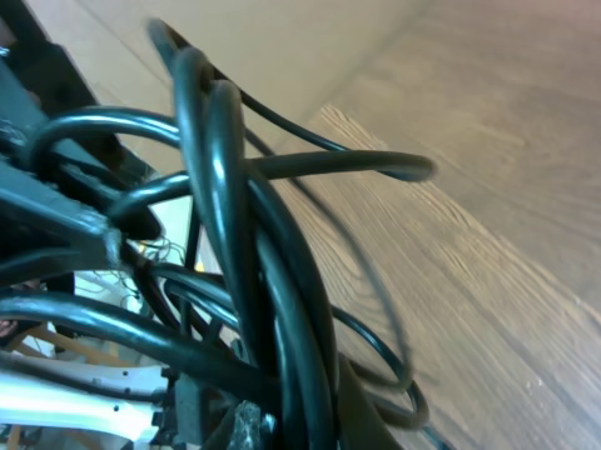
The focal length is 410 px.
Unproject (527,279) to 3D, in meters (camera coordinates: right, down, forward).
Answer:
(0.247, 0.059, 0.429)

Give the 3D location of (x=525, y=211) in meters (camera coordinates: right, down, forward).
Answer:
(0.270, -0.016, 0.474)

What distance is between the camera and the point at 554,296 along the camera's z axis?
0.403 metres

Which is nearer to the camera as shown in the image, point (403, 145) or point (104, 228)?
point (104, 228)

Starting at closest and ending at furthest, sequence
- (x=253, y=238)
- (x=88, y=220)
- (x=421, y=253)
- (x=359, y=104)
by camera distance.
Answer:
(x=253, y=238)
(x=88, y=220)
(x=421, y=253)
(x=359, y=104)

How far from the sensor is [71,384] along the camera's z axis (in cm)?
38.3

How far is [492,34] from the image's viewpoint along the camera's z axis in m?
0.691

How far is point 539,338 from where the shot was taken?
0.392 metres

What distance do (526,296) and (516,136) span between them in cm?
23.8

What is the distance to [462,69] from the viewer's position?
690 millimetres

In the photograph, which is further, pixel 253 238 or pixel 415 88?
pixel 415 88

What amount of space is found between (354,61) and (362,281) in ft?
1.823

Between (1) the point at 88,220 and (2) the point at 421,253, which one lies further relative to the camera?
(2) the point at 421,253

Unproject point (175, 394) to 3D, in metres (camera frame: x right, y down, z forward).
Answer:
(-0.124, 0.170, 0.412)

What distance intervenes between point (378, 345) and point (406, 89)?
1.647ft

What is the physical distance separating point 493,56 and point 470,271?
15.77 inches

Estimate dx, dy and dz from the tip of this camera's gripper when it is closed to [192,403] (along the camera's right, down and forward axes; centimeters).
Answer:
(-11.0, 14.2, 31.1)

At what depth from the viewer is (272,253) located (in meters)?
0.065

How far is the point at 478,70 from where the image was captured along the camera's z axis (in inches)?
26.00

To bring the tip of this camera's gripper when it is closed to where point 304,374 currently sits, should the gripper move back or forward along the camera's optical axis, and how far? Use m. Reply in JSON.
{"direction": "back", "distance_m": 0.034}

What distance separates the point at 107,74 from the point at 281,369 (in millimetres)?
826

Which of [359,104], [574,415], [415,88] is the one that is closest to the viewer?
[574,415]

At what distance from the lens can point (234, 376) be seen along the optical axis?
0.225ft

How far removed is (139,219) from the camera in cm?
9.6

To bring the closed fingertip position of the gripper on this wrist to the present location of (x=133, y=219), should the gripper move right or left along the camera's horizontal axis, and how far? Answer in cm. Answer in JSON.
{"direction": "left", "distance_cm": 4.2}

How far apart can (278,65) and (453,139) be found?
41.7 cm

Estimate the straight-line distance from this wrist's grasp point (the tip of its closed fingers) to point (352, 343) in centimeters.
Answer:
44.9
